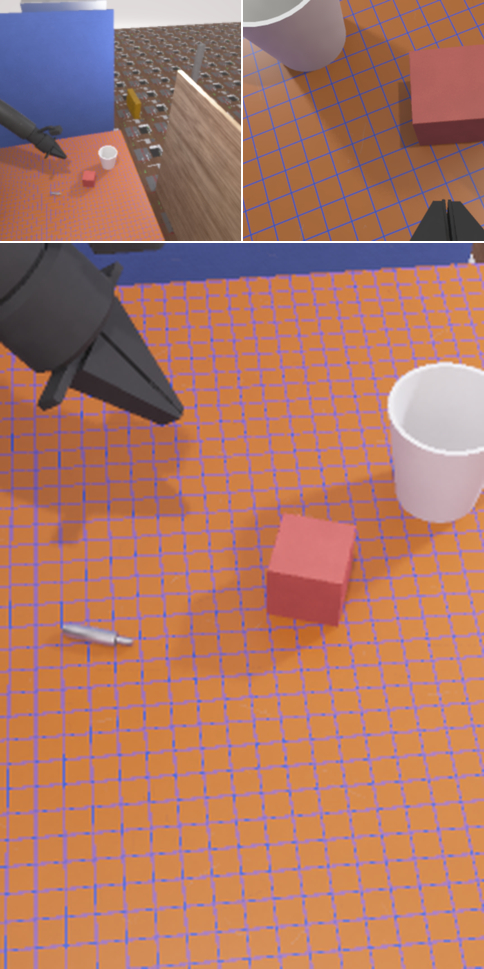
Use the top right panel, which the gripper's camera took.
The z-distance from the camera to the cube is 24 cm.
The lateral move that lines the hand up with the cube is 1 cm to the right.
The side offset from the fingertips to the cup works out to 9 cm to the left.
In the gripper's forward direction, the gap from the tips to the cup measures 14 cm.
To line up on the cup, the camera view shows the gripper should go up.
